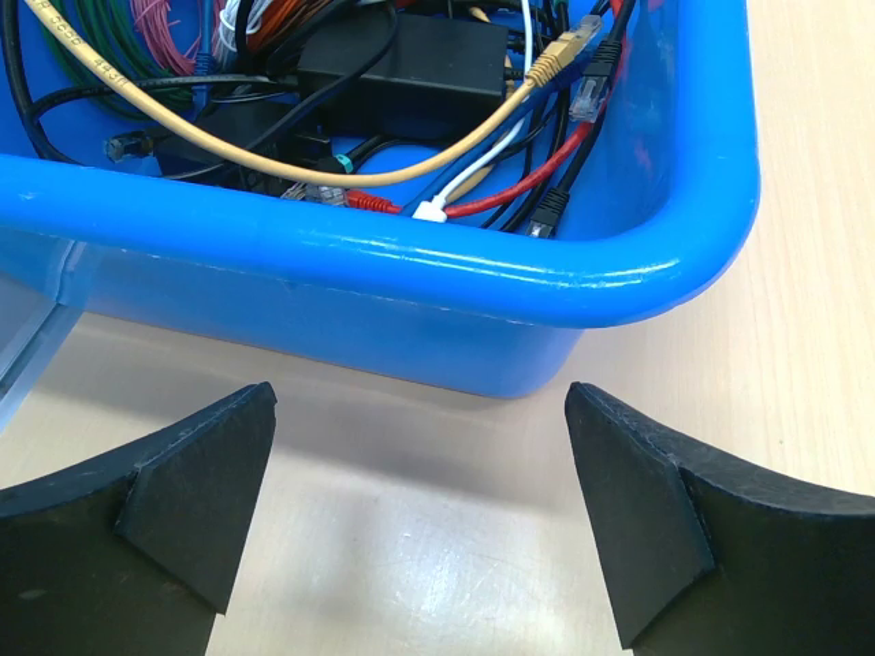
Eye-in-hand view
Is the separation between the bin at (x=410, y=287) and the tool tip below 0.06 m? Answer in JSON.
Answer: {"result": true}
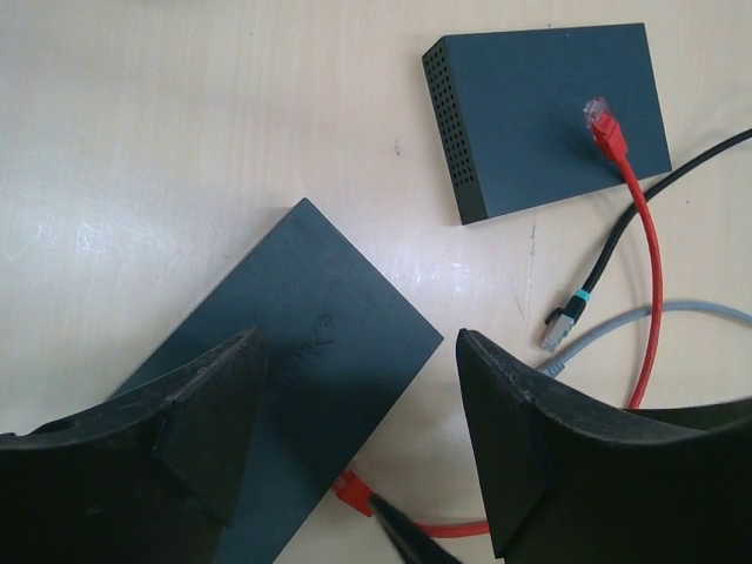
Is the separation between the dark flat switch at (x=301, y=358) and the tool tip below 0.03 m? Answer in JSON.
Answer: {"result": false}
